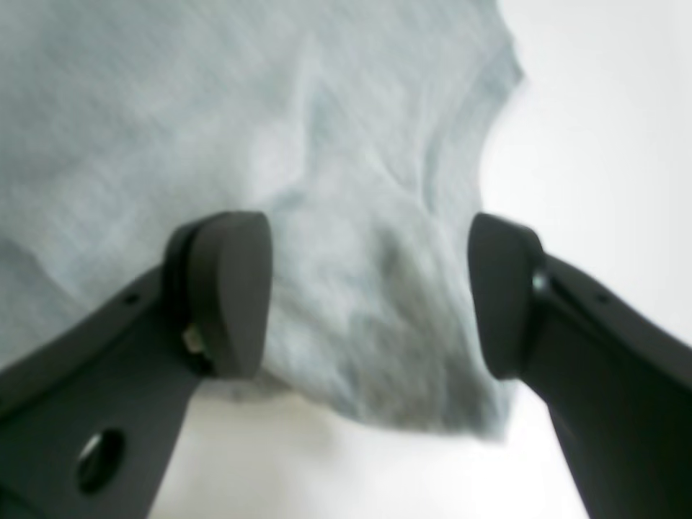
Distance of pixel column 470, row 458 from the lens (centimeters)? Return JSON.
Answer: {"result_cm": 17.6}
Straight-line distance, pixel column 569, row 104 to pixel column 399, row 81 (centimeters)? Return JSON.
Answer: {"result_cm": 10.6}
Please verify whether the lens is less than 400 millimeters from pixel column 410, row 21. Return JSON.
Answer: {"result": true}
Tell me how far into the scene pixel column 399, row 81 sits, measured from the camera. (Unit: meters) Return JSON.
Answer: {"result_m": 0.222}
